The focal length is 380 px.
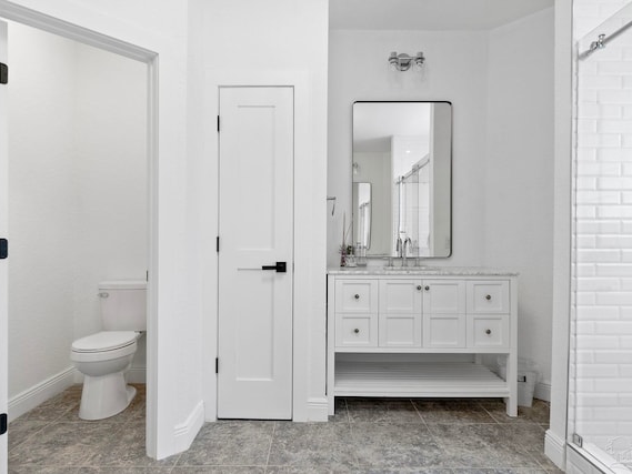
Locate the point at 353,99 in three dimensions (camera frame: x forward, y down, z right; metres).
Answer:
(2.90, -1.04, 0.28)

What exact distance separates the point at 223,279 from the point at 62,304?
1344 millimetres

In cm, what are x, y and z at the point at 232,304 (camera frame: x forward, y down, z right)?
(232, 41, -51)

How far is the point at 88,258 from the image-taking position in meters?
2.86

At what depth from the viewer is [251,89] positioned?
2.31 meters

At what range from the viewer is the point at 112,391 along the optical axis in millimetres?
2382

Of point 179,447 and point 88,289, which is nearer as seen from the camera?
point 179,447

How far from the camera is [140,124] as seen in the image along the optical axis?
2867mm

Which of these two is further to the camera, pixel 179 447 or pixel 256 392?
pixel 256 392

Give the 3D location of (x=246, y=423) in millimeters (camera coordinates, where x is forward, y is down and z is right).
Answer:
(2299, 1118, -420)

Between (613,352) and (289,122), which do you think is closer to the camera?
(613,352)

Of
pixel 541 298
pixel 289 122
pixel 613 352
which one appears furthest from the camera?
pixel 541 298

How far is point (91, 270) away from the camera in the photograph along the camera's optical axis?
286 centimetres

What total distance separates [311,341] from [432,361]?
1073 millimetres

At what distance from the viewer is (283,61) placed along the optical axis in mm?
2334

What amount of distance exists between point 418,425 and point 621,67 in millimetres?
2141

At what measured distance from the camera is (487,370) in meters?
2.70

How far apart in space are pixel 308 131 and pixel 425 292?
1.23 m

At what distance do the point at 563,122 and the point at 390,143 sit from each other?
1.18 m

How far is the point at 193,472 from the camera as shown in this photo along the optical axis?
5.93ft

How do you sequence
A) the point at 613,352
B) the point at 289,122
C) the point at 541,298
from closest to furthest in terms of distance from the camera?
the point at 613,352 < the point at 289,122 < the point at 541,298

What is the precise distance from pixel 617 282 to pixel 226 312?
203 centimetres

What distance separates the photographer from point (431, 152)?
2890mm
